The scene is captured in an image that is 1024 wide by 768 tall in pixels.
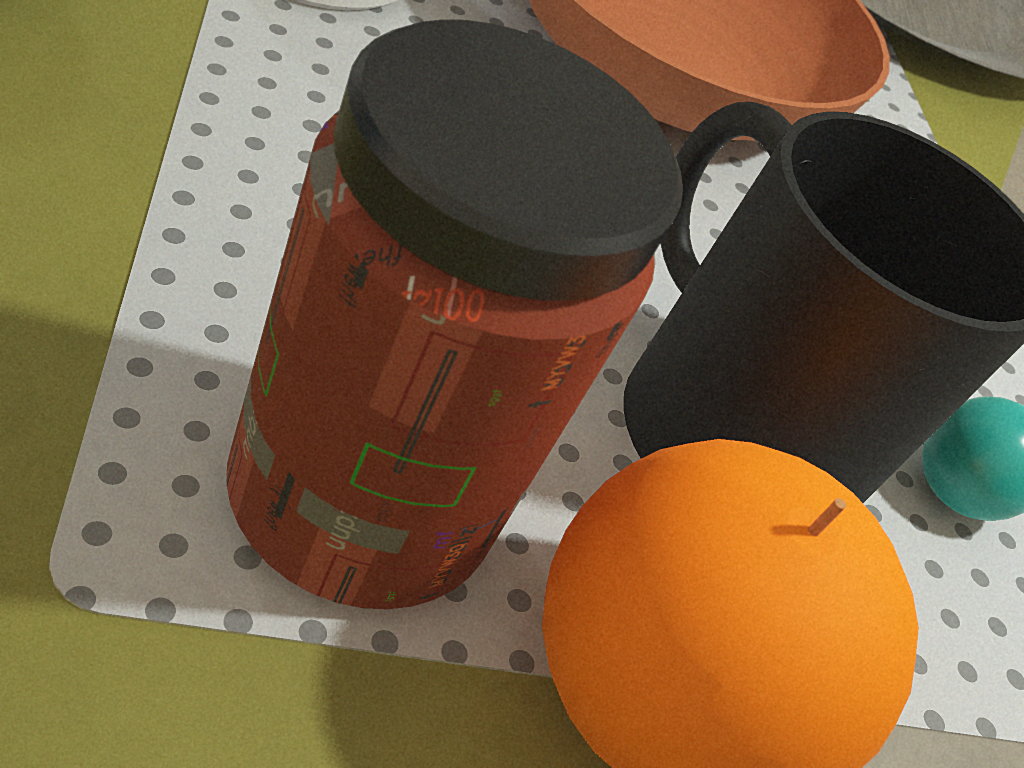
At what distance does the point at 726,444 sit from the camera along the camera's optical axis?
249mm

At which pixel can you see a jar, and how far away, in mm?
(442,305), 191 mm

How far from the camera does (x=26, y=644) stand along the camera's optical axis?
0.235 m

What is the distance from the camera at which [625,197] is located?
0.197 meters

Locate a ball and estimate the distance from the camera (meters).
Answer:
(979,459), 0.340 meters

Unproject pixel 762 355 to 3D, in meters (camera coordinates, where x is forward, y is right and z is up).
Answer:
(0.285, 0.064, 0.007)

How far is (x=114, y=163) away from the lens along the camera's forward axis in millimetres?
336

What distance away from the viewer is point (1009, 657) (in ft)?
1.086

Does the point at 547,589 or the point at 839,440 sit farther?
the point at 839,440

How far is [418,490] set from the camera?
226mm

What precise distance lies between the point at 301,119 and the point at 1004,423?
248mm

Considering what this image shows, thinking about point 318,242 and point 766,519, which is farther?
point 766,519

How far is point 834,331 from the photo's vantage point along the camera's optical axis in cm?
26.9

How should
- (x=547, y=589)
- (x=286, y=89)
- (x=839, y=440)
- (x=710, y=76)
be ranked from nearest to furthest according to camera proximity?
(x=547, y=589), (x=839, y=440), (x=286, y=89), (x=710, y=76)

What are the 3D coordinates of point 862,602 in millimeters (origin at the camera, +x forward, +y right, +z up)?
(221, 70, -43)

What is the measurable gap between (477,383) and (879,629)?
9.6 cm

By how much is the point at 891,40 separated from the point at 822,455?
1.271 ft

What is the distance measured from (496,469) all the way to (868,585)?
7.9 cm

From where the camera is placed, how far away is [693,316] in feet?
1.009
